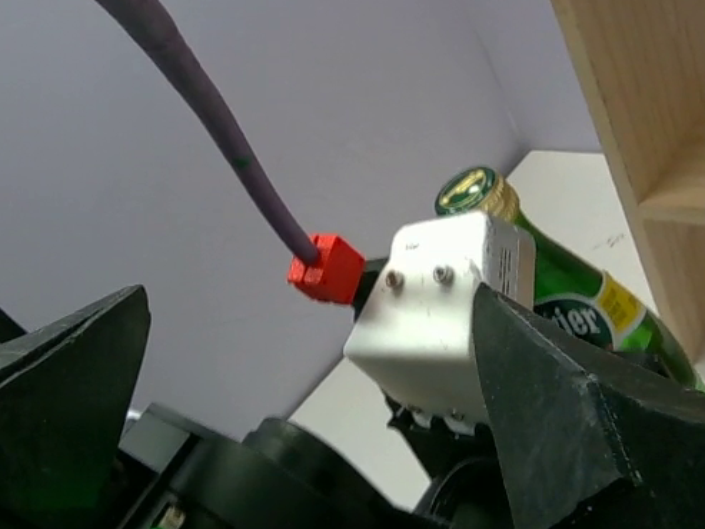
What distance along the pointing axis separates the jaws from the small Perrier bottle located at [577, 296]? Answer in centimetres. That'd be 3.4 cm.
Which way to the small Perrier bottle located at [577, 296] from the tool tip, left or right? Right, that's it.
